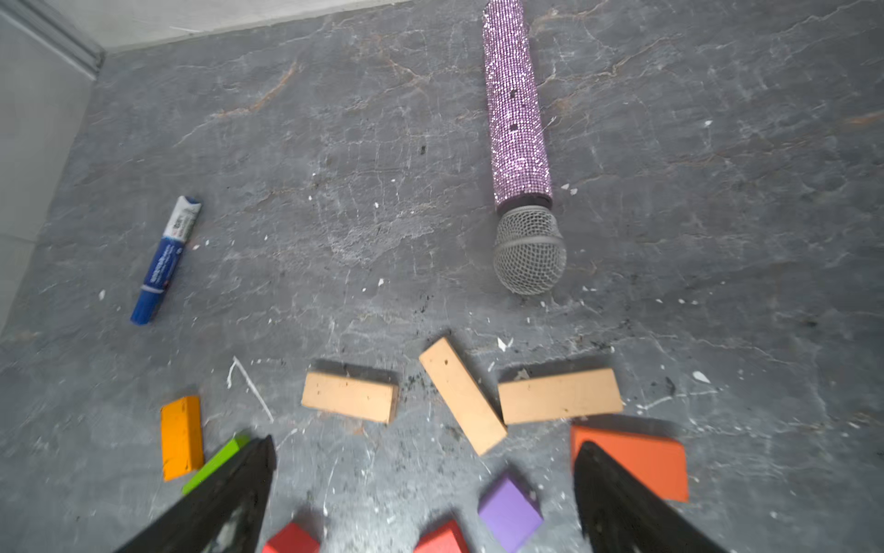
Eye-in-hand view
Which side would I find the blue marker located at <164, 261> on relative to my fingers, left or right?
left
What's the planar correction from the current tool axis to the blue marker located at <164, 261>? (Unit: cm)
left 26.1, down 4.1
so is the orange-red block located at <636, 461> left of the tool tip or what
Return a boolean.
false
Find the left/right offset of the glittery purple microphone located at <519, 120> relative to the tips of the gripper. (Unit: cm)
right 7.3
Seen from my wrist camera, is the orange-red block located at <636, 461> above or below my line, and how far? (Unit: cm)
down 9.1
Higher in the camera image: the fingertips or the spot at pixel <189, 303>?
the spot at pixel <189, 303>
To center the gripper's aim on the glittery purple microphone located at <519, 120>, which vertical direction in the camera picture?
up
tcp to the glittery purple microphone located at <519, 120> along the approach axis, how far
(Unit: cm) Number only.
18.9
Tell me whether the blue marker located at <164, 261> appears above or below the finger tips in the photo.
above
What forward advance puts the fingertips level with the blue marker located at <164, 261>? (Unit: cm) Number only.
22.9
